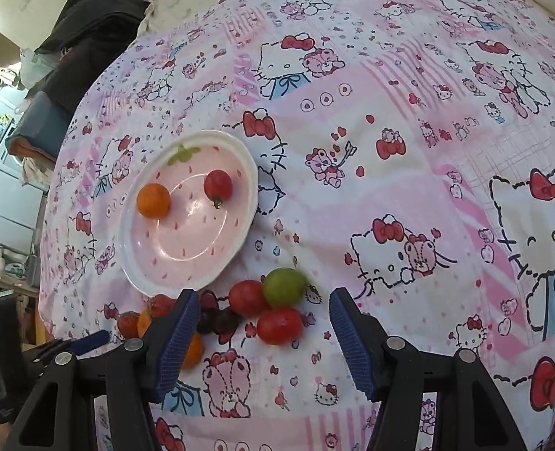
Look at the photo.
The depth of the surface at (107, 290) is 11 in.
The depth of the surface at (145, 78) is 18 in.
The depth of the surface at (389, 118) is 8 in.
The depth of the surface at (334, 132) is 9 in.
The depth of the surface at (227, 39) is 15 in.
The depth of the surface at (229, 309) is 8 in.
